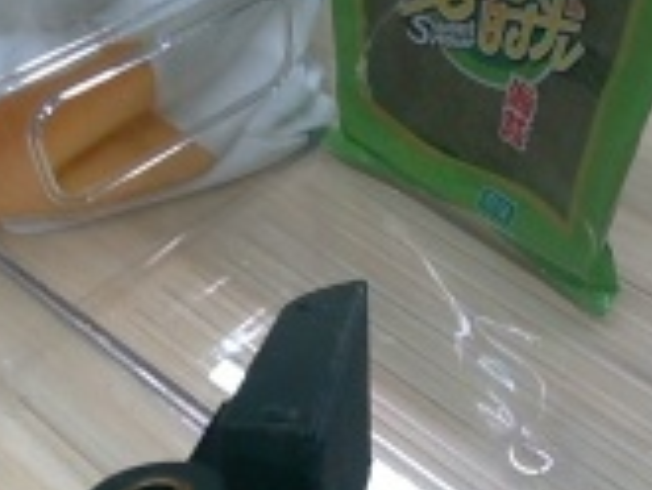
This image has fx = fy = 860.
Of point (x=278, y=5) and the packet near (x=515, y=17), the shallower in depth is the packet near (x=515, y=17).
